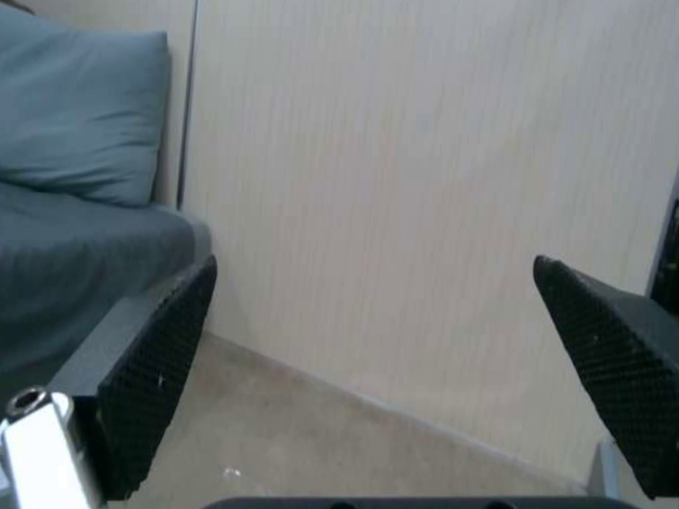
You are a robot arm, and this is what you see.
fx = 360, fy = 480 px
Q1. Looking at this photo, would you say the surface at 243,349 is nearer to the camera than the surface at 223,464?
A1. No

Q2. Estimate depth: the surface at 160,27. Report lengths in centimetres. Digits only.
A2. 115.0

Q3. Find the distance between the surface at 299,321 and the camera. Report lengths in centimetres. Digits only.
A3. 113.4

Q4. Guess how far the surface at 209,159 is from the lens. Report lengths in centimetres. Digits only.
A4. 115.7

Q5. Depth of the surface at 310,225 from the viewer in centimetres? Digits only.
A5. 108.6

Q6. Please tell me the depth of the surface at 123,24 as seen from the camera. Report lengths in centimetres. Digits only.
A6. 118.6

Q7. Judging from the image, how far is the surface at 243,349 from the surface at 209,159 in centimetres? Digits only.
A7. 46.9

Q8. Checking: how far is the surface at 123,24 from the surface at 299,321 in centimetres? Digits only.
A8. 92.4

